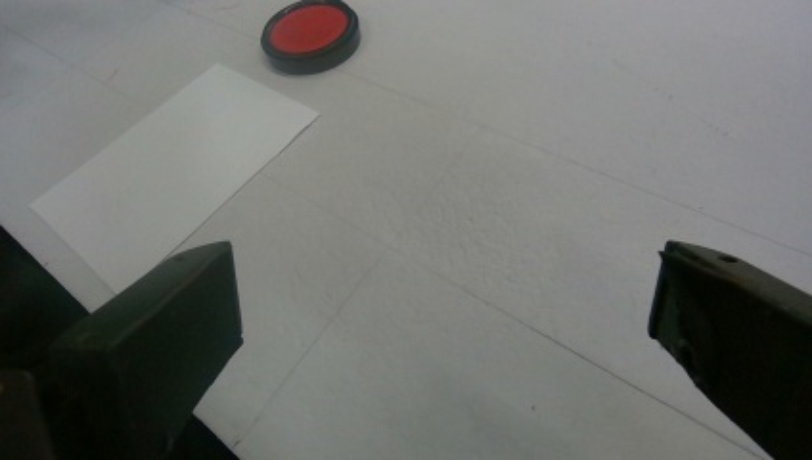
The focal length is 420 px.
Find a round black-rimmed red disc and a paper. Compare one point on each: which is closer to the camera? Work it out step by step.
Round black-rimmed red disc: pixel (311, 33), depth: about 28.3 cm
Paper: pixel (125, 207), depth: about 23.7 cm
Comparison: 23.7 < 28.3
Answer: paper
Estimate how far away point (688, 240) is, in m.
0.189
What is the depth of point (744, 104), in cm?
22.6
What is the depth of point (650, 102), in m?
0.234
